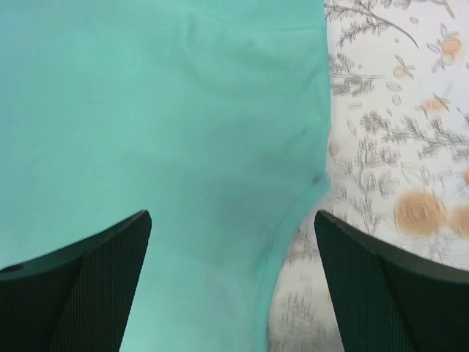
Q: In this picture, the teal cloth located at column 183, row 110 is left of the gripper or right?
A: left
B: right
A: A
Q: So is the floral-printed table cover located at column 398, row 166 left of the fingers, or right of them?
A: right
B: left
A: A
